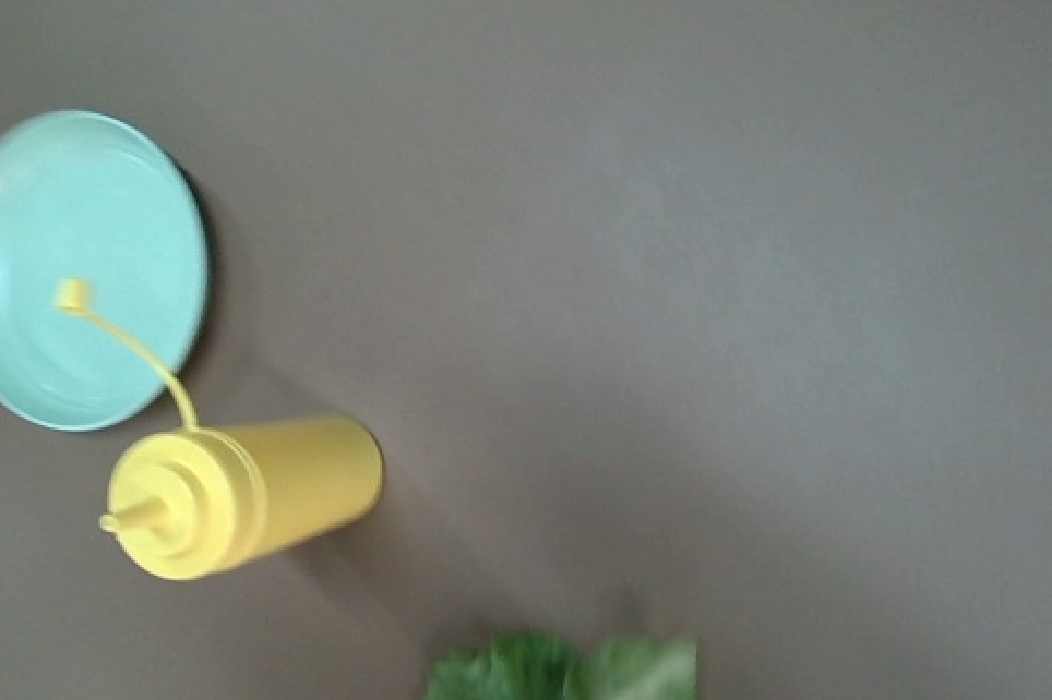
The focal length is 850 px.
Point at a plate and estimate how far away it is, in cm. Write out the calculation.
Position in the image: (73, 195)
Endpoints: (76, 112), (76, 430)
Span in the image = 430 - 112 = 318 px
Actual span ≈ 19.9 cm
Distance = focal length * actual span / span in the image = 850 * 19.9 / 318 = 53.2 cm
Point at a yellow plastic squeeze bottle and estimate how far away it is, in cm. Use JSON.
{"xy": [204, 500], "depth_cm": 34.3}
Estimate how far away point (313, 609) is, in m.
0.52
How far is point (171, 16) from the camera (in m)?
0.52
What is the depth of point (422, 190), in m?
0.48
